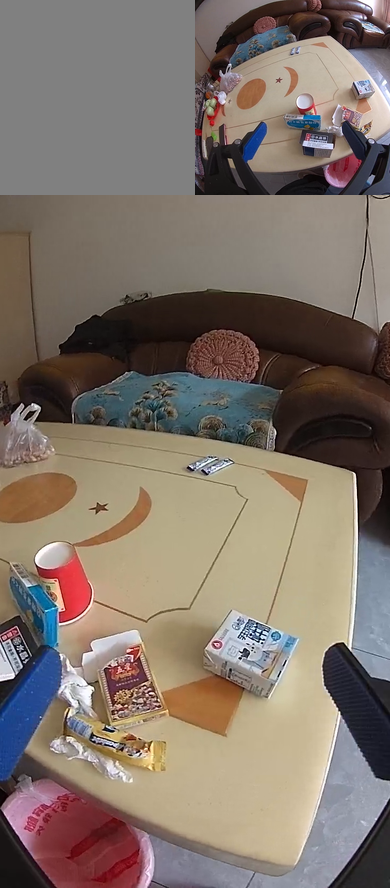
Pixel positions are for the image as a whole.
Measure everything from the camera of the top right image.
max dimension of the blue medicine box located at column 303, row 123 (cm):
11.3
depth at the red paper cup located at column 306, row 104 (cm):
26.3
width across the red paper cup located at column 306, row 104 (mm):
50
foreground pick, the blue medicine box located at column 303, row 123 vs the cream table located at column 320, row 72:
blue medicine box
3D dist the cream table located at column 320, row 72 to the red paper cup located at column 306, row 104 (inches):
9.2
